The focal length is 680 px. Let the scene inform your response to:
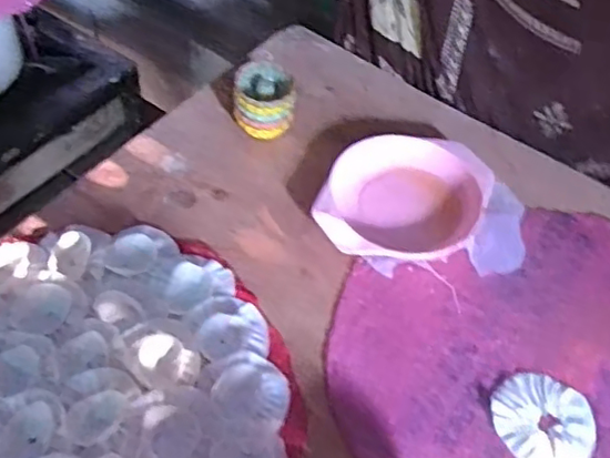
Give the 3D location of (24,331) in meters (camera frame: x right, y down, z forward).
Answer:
(-0.231, 0.081, 0.576)

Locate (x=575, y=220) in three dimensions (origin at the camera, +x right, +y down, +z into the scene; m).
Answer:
(0.270, -0.012, 0.686)

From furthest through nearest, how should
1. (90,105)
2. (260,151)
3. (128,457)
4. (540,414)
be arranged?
(90,105) > (260,151) > (540,414) > (128,457)

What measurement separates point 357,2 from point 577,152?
301 mm

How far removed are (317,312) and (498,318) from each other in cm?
16.3

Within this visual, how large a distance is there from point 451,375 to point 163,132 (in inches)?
15.19

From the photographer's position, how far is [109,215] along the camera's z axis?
652 millimetres

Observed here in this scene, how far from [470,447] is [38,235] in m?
0.421

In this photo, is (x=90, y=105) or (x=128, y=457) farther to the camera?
(x=90, y=105)

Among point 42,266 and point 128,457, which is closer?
point 128,457

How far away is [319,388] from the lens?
0.575 m

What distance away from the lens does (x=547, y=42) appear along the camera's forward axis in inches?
26.86

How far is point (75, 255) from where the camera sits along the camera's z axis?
616 millimetres

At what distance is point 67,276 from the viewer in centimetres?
59.9

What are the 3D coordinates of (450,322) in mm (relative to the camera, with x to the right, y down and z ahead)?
(129, 79, 619)

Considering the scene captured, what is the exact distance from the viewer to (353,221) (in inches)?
25.72

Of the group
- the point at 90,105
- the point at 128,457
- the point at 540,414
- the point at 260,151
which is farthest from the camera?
the point at 90,105

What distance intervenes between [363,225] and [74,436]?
30.2 cm

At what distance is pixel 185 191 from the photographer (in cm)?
68.2

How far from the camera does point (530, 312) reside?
0.634 m

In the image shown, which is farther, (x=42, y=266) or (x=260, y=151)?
(x=260, y=151)

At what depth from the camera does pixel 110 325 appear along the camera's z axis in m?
0.572

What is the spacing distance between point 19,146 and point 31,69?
0.502ft
